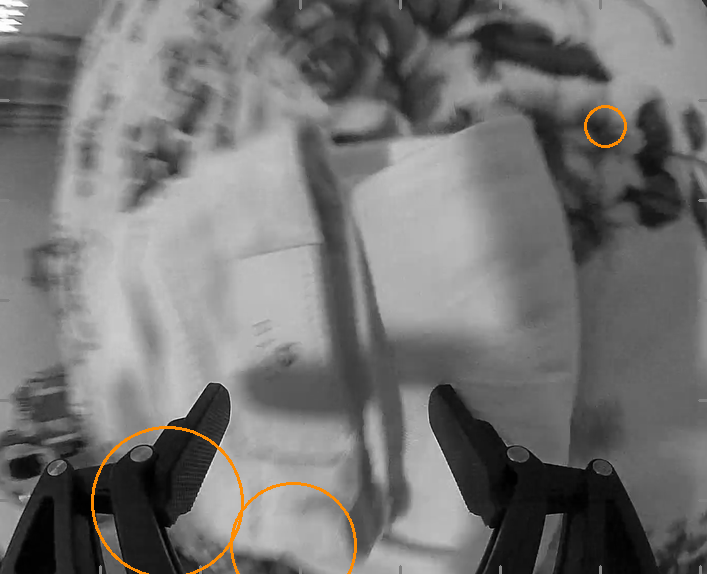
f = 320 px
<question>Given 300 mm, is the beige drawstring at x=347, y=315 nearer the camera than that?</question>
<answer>yep</answer>
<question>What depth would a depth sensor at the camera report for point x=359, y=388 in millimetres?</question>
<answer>134 mm</answer>
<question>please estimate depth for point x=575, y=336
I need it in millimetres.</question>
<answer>94 mm</answer>
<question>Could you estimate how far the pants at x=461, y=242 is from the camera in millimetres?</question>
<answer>111 mm</answer>
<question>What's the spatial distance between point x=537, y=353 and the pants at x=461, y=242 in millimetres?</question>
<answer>50 mm</answer>
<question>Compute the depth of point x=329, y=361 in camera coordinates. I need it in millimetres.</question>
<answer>131 mm</answer>
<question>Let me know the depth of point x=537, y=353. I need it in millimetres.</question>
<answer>102 mm</answer>
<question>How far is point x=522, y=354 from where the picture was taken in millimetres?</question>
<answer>105 mm</answer>
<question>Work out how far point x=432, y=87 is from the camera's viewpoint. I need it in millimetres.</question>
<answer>125 mm</answer>
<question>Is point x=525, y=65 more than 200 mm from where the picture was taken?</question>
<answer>nope</answer>
